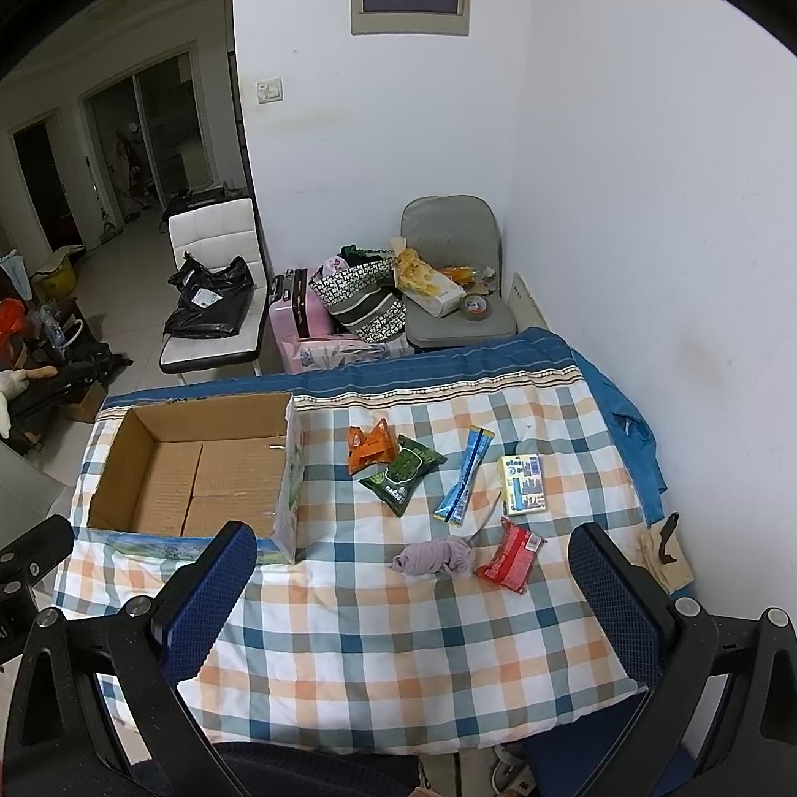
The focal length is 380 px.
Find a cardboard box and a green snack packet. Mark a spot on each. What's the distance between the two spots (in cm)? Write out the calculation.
Cardboard box: pixel (190, 466), depth ≈ 60.9 cm
Green snack packet: pixel (395, 485), depth ≈ 57.2 cm
Difference across the image ≈ 38.2 cm
Depth difference = 60.9 − 57.2 = 3.7 cm
Distance = √(difference across the image² + depth difference²) = √(38.2² + 3.7²) = 38.4 cm
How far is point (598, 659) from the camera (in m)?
0.429
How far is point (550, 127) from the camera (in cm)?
79.0
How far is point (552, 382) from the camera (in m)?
0.710
